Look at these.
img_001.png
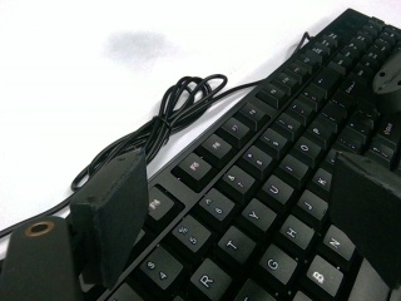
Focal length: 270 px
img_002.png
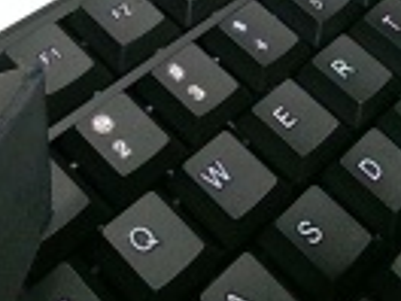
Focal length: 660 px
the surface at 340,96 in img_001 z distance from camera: 19.6 centimeters
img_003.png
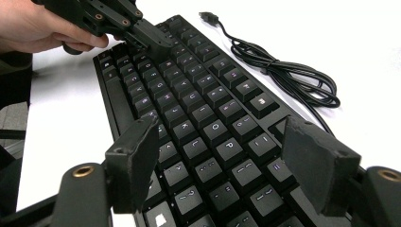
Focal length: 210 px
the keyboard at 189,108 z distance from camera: 16.8 centimeters
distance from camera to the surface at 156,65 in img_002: 13.5 centimeters
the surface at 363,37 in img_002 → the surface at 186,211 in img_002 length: 5.9 centimeters
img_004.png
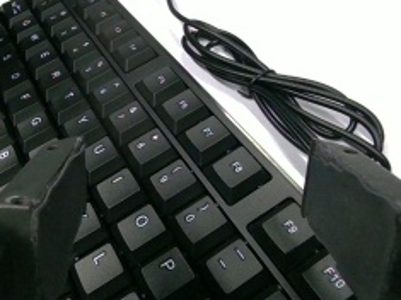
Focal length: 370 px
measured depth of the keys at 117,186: 14.0 centimeters
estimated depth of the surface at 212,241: 12.7 centimeters
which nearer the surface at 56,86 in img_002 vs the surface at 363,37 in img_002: the surface at 56,86 in img_002
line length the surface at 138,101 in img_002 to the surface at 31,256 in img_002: 4.3 centimeters
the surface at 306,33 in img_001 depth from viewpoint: 26.2 centimeters
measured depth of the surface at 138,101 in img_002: 13.2 centimeters
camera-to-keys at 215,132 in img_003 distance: 14.7 centimeters
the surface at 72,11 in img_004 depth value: 21.3 centimeters
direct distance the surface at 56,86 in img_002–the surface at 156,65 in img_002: 2.1 centimeters
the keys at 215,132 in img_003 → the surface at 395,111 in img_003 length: 13.2 centimeters
